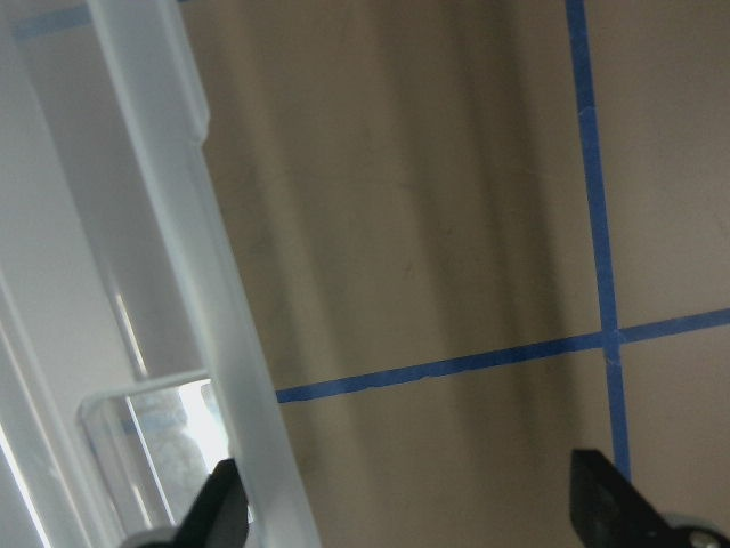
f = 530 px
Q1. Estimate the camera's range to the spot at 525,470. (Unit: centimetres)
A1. about 34.3 centimetres

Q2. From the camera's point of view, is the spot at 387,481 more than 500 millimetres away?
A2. no

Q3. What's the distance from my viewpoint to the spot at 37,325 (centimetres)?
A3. about 31.1 centimetres

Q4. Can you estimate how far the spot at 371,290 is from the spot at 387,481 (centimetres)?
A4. about 12.8 centimetres

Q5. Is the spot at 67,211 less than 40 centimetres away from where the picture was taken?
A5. yes

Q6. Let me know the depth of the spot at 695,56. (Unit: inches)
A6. about 11.2 inches

